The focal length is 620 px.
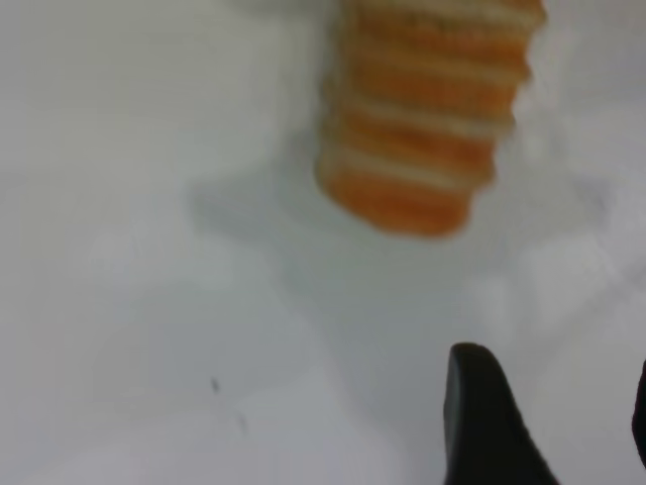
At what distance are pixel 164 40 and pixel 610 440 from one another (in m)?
0.251

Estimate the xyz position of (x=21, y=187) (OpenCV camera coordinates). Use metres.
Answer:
(-0.121, -0.025, 0.246)

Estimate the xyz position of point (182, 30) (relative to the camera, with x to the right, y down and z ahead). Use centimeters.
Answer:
(-5.3, -7.9, 22.3)

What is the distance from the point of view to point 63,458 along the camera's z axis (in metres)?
0.296

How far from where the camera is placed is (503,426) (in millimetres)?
94

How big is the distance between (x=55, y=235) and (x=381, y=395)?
15.4 cm

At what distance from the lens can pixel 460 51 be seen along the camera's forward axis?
0.605ft

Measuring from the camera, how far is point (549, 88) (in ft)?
0.743

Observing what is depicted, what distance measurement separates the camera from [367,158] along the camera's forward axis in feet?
0.652

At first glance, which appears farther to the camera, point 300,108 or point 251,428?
point 251,428

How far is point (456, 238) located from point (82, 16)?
0.162m

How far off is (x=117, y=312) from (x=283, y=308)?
71 millimetres

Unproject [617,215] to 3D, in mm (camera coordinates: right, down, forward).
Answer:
(111, -13, 242)

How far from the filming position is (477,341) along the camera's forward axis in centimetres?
26.4

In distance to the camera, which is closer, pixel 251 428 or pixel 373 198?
pixel 373 198

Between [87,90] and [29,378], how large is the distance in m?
0.134

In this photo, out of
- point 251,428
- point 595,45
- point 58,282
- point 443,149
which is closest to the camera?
point 443,149

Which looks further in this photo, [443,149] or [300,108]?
[300,108]

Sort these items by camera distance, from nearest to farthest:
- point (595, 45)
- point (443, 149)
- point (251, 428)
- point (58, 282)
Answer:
point (443, 149) < point (595, 45) < point (58, 282) < point (251, 428)

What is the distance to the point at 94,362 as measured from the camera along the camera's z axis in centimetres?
27.5

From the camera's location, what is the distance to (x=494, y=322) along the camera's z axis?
0.261 metres

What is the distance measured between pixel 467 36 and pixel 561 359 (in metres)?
0.149

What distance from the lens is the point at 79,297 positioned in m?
0.263
